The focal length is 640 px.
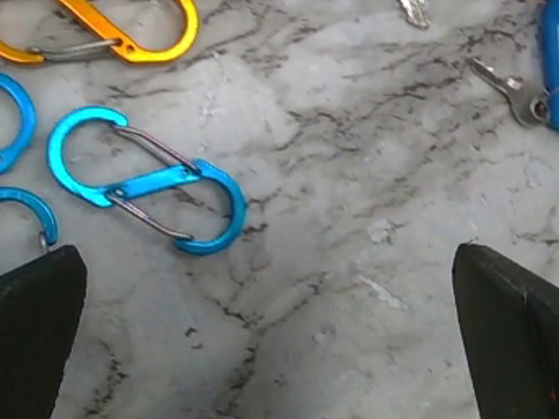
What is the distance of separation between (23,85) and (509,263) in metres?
0.12

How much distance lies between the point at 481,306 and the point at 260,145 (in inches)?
2.86

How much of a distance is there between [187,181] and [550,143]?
123 millimetres

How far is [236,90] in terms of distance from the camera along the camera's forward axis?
6.66 inches

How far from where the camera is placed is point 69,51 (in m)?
0.15

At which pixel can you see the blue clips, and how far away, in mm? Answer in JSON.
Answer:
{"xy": [145, 177], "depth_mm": 156}

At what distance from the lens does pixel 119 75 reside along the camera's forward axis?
158 mm

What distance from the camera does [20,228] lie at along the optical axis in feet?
0.49

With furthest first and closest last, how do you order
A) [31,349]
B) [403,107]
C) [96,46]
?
[403,107] → [96,46] → [31,349]

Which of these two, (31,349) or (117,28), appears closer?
(31,349)

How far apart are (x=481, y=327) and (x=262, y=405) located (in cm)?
6.8

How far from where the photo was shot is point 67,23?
15.4 cm

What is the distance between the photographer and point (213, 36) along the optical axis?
0.17m

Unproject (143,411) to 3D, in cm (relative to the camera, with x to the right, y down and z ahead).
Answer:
(-3.3, 5.0, 16.0)

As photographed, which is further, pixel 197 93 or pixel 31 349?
pixel 197 93

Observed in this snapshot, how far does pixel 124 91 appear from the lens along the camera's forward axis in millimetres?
159

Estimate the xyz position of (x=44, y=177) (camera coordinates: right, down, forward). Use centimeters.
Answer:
(-5.5, -0.8, 15.2)

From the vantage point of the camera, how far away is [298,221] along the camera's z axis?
175 millimetres
